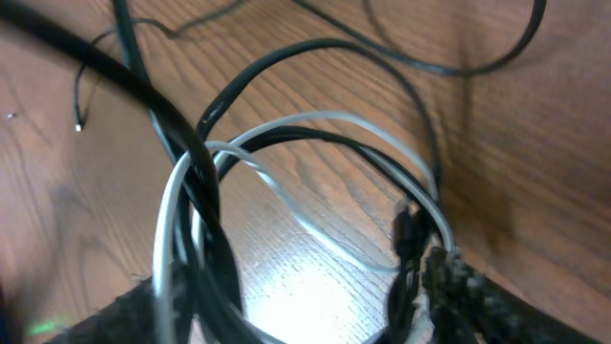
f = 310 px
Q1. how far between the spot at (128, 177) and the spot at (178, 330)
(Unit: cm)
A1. 28.9

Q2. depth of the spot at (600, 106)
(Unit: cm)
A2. 16.0

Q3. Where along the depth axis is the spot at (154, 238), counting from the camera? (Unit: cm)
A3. 29.3

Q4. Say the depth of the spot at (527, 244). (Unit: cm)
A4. 16.4

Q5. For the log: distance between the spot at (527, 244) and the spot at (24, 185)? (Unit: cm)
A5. 57.5

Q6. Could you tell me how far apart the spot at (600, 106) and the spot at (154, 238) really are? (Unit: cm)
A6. 33.9

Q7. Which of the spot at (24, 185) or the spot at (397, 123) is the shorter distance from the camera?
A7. spot at (397, 123)

